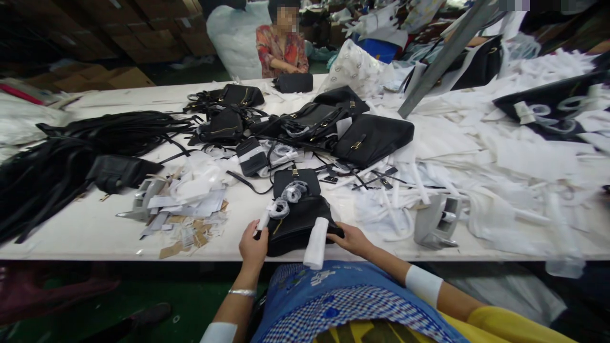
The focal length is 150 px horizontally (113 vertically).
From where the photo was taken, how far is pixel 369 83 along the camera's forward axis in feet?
2.854

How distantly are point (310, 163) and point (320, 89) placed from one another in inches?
25.88

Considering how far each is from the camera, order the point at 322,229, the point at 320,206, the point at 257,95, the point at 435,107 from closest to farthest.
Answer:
the point at 322,229
the point at 320,206
the point at 435,107
the point at 257,95

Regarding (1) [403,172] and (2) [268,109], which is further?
(2) [268,109]

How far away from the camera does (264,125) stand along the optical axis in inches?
29.63

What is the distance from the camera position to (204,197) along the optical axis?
60.9 centimetres

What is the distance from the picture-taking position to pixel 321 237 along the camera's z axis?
32.1 cm

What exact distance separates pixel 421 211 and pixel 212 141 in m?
1.055

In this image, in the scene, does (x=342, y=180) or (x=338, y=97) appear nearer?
(x=342, y=180)

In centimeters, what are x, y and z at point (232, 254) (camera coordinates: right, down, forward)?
(-23.8, 38.2, 51.6)

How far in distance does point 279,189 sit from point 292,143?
11.55 inches

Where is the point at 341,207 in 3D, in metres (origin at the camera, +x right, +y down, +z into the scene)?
(0.160, 0.185, 0.584)

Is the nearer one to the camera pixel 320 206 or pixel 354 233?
pixel 354 233

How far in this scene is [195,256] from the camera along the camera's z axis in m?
0.517

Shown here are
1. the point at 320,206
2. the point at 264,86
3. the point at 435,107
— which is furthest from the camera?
the point at 264,86

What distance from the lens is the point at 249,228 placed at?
435 millimetres

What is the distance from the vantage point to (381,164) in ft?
2.054

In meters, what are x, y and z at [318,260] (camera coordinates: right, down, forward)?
(0.032, 0.215, 0.271)

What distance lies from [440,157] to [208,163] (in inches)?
39.69

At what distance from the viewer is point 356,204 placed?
585 mm

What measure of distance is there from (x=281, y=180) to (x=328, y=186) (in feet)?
0.668

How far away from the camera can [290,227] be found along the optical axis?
0.426 m

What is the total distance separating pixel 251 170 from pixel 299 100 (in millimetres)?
713
